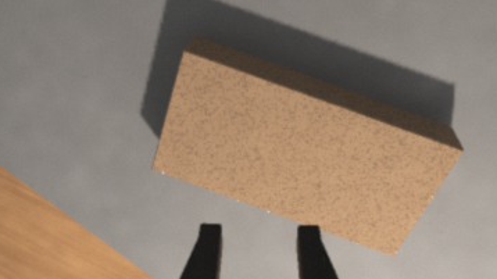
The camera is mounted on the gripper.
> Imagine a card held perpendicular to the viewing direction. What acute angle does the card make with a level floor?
31 deg
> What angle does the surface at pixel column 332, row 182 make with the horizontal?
0 deg
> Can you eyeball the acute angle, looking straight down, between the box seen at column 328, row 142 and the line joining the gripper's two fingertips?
18 deg
